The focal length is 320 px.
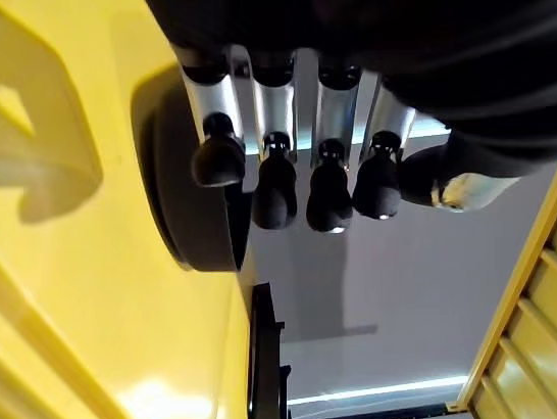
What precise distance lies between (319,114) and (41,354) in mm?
121

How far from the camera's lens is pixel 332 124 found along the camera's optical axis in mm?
119

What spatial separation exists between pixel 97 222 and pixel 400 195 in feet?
0.402

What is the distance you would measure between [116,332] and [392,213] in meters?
0.129

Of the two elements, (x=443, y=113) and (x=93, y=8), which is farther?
(x=93, y=8)

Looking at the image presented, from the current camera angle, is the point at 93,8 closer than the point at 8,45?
No

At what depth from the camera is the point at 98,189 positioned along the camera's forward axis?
144 mm

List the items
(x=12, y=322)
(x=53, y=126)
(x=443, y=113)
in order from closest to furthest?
(x=443, y=113), (x=12, y=322), (x=53, y=126)

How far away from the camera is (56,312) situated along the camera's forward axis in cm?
11.1

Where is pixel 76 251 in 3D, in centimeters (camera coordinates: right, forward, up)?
(-7.6, 12.5, -1.6)

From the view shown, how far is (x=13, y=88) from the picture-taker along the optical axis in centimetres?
10.6

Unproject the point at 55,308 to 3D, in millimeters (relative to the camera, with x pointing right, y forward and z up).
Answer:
(-76, 110, -34)

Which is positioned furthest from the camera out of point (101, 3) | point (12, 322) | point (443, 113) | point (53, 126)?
point (101, 3)

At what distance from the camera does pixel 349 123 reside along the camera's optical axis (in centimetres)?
12.1

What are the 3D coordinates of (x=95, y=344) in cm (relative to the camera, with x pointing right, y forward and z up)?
(-7.3, 12.8, -5.4)

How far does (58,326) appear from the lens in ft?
0.361

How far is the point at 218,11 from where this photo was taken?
0.068m

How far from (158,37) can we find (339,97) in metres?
0.169

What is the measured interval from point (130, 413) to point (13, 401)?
5.9cm

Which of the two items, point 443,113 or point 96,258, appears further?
point 96,258

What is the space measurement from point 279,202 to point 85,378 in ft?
0.319

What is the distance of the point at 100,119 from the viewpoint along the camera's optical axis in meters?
0.152

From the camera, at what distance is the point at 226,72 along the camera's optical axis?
0.105m
